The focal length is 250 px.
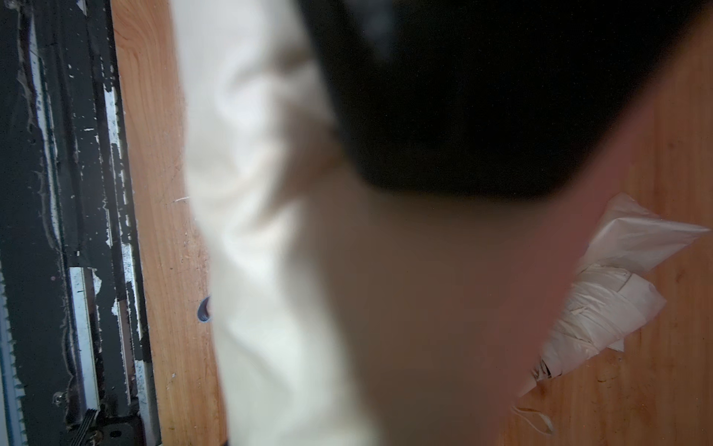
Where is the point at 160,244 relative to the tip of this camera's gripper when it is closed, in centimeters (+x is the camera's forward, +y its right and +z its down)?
(15.7, -19.1, -2.5)

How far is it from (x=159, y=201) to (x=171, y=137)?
6.1cm

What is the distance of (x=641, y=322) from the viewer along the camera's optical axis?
0.810 ft

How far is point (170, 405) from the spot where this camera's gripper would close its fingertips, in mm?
280

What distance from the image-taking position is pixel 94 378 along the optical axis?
25.1 cm

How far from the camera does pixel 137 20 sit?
242 millimetres

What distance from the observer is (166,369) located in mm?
257

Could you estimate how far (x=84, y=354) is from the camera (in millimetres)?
250

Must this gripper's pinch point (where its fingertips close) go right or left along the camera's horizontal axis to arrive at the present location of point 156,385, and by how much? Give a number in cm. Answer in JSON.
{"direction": "left", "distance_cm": 19.8}

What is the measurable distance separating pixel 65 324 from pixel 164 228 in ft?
0.426

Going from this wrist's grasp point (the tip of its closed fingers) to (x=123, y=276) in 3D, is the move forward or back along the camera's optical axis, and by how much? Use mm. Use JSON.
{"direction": "forward", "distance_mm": 157}

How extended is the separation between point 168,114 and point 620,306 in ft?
1.586

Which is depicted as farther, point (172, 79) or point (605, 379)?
point (605, 379)

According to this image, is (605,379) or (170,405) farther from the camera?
(605,379)

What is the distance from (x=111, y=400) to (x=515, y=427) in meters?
0.446

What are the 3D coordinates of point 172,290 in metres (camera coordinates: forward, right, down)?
(0.255, -0.180, 0.069)

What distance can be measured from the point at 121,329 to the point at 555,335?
438 millimetres

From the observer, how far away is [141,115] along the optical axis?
246mm

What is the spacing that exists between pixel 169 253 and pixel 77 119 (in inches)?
5.83

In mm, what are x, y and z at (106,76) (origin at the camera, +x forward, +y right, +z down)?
(243, -237, -129)

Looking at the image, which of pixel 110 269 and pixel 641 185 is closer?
pixel 110 269

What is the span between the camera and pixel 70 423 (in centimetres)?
25.0

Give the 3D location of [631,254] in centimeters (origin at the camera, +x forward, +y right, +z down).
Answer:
(27.2, 30.8, 3.8)

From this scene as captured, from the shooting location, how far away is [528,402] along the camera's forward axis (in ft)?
0.973

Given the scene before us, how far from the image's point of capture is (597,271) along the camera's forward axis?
0.274m
